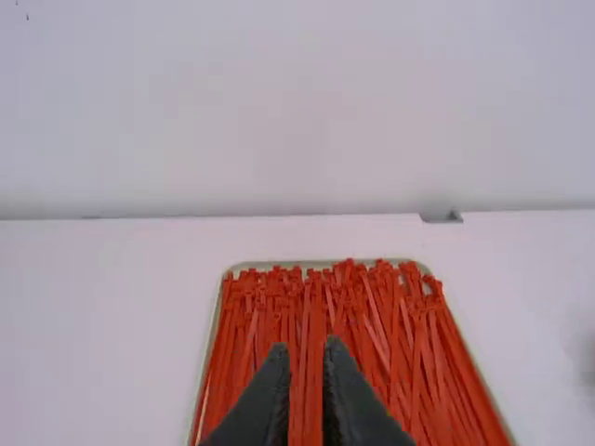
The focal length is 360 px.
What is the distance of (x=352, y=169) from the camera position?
1.886ft

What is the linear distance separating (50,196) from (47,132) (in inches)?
4.22

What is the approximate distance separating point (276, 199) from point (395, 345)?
1.050 ft

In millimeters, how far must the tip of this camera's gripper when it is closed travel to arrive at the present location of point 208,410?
257

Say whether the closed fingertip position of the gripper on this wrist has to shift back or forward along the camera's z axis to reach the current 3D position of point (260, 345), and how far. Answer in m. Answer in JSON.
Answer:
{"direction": "forward", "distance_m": 0.259}

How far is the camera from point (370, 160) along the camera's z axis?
0.568 m

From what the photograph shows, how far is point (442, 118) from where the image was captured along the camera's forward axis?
1.773 feet

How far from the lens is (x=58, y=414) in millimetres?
310

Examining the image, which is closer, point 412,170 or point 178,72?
point 178,72

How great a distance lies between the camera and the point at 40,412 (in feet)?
1.021

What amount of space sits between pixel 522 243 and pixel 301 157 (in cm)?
35.3

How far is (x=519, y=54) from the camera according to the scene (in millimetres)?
498

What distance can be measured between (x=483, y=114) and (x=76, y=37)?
56.7 centimetres

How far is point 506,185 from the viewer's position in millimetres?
607

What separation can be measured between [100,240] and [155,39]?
0.287 meters

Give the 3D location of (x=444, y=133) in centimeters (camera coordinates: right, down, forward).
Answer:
(21.3, -14.3, 55.2)

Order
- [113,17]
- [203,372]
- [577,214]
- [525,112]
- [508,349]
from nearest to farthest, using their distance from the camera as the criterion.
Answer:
[203,372]
[508,349]
[113,17]
[525,112]
[577,214]

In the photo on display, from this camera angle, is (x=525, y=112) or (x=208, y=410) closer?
(x=208, y=410)

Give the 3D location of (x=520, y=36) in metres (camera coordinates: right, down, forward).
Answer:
(0.291, -0.258, 0.487)

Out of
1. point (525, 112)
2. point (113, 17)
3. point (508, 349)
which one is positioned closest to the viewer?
point (508, 349)

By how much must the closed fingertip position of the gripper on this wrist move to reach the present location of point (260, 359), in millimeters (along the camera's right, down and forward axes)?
(-43, 91, 247)

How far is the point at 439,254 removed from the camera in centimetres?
50.7

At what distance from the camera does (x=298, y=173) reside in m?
0.573

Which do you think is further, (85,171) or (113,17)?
(85,171)

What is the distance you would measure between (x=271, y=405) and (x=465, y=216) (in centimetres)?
59.7

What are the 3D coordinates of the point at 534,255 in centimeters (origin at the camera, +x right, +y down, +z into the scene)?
(32.2, 4.0, 50.7)

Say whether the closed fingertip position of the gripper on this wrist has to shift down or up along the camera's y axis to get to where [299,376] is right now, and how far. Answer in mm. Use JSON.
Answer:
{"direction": "down", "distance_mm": 101}
